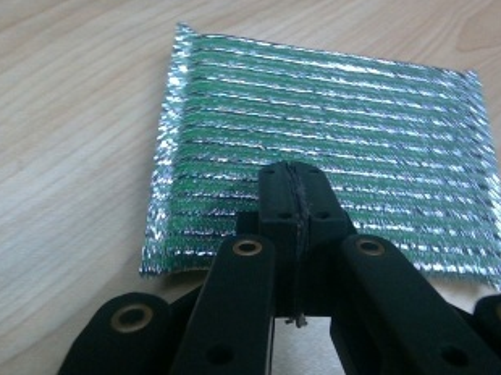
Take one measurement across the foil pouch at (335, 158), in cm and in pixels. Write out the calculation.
Real span ~ 13.9 cm
Edge pixels: (158, 150), (497, 166)
Span in the image = sqrt((497 - 158)**2 + (166 - 150)**2) = 339 px
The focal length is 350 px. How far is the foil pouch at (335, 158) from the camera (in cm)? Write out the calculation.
Distance from the camera = focal length * real span / span in the image = 350 * 13.9 / 339 = 14.4 cm
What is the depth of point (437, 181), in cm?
14.1
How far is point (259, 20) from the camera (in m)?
0.162
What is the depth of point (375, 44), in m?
0.167
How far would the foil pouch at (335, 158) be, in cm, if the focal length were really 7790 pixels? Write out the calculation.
Distance from the camera = focal length * real span / span in the image = 7790 * 13.9 / 339 = 319.4 cm
